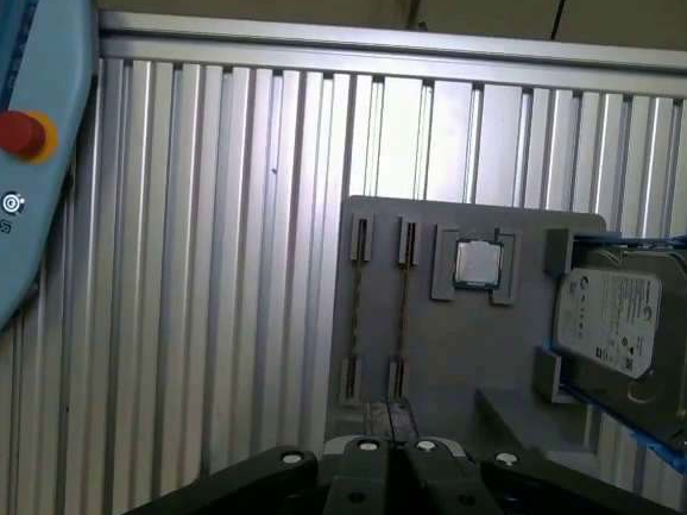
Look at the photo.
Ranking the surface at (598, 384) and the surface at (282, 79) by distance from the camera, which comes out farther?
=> surface at (282, 79)
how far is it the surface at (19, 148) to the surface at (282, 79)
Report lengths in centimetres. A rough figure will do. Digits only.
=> 19
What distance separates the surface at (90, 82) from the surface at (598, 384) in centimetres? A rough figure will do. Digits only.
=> 41
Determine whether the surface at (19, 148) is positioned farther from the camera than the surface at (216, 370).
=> No
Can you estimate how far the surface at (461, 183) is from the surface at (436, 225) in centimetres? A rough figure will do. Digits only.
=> 4
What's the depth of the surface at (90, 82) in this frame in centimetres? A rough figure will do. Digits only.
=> 34
